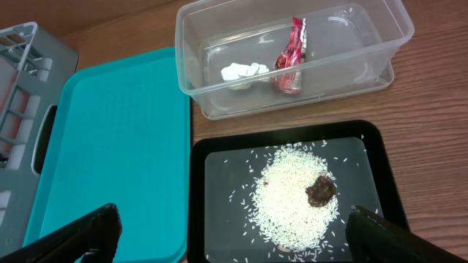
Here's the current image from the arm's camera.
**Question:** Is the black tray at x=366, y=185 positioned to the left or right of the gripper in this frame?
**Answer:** Right for the black tray at x=366, y=185.

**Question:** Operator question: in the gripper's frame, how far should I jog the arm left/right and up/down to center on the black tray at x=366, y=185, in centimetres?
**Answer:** Move 18.7 centimetres right and 13.6 centimetres down.

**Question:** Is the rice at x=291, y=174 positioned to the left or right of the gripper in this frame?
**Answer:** Right for the rice at x=291, y=174.

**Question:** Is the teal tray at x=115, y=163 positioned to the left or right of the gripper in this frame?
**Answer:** Left for the teal tray at x=115, y=163.

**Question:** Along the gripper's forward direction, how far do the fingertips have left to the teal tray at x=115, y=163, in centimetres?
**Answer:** Looks like 30.1 centimetres.

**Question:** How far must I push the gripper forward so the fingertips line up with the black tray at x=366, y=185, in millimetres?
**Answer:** It's 197 millimetres.

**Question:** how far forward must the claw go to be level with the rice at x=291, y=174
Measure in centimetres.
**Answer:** 22.5 centimetres ahead.

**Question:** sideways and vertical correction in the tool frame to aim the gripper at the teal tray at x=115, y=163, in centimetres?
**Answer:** It's 21.8 centimetres left and 16.6 centimetres down in the gripper's frame.

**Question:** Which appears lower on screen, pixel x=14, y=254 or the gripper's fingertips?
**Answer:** In the picture, pixel x=14, y=254 appears lower than the gripper's fingertips.

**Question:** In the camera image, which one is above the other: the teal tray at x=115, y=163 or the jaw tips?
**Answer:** In the camera image, the teal tray at x=115, y=163 is above the jaw tips.

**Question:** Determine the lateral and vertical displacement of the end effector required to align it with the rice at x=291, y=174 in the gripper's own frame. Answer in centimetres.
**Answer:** Aligning the claw with the rice at x=291, y=174 in the gripper's frame takes 8.7 centimetres right and 13.6 centimetres down.

